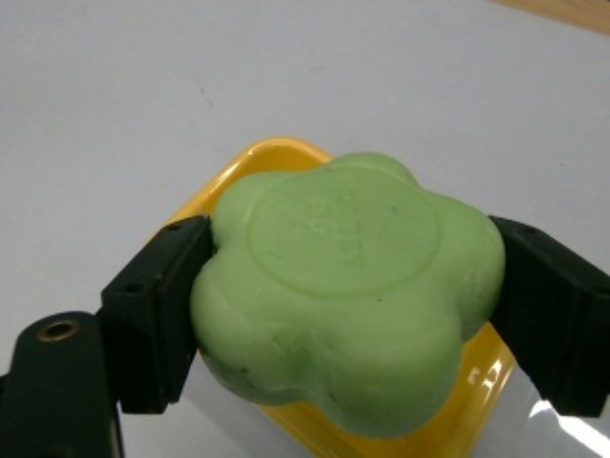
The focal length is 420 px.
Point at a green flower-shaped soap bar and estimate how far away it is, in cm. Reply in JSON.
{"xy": [347, 283], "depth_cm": 7.0}
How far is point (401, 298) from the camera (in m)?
0.07
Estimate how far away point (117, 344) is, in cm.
6.8
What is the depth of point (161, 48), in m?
0.28
